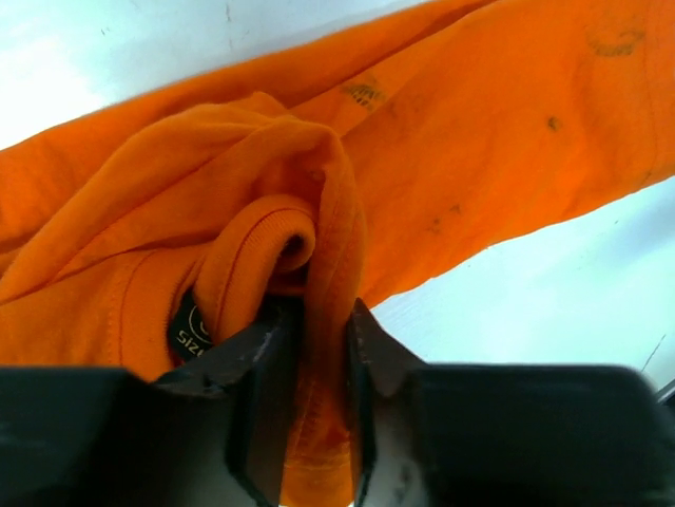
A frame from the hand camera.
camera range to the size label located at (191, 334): 119 mm
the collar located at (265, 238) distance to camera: 112 mm
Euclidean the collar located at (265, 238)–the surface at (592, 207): 204 mm
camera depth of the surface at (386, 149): 174 mm
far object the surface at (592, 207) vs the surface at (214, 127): the surface at (592, 207)
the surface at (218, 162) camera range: 126 mm
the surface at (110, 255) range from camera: 125 mm
